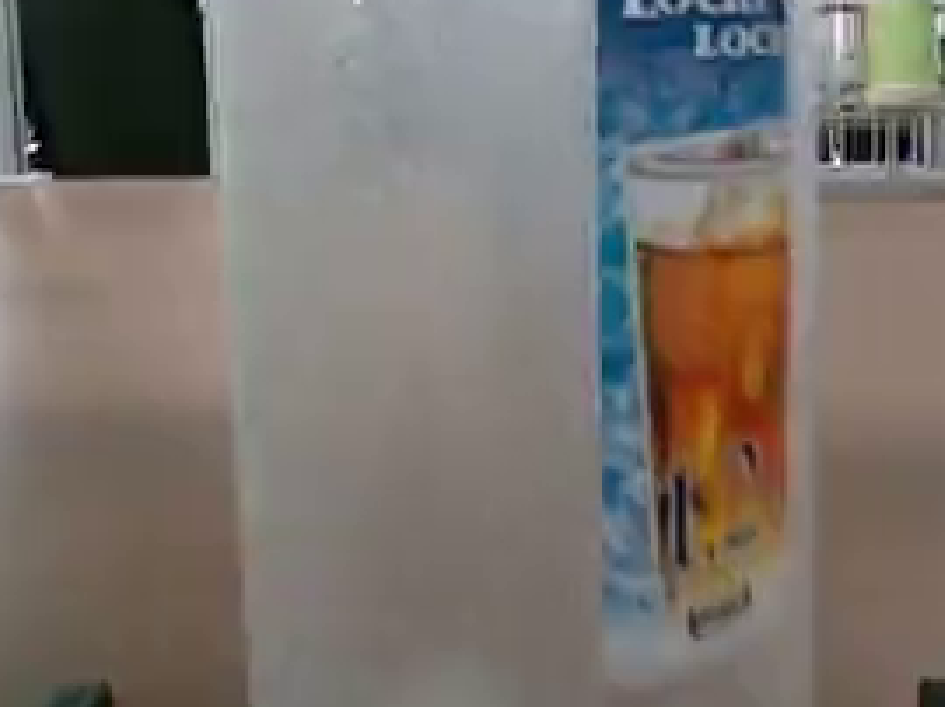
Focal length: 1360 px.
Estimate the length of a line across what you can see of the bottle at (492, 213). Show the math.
True span ≈ 8.3 cm
Edges: (225, 213), (817, 213)
Span in the image = 817 − 225 = 592 px
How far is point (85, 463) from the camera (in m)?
0.498
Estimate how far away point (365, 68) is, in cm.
16.8
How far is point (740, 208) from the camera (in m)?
0.180
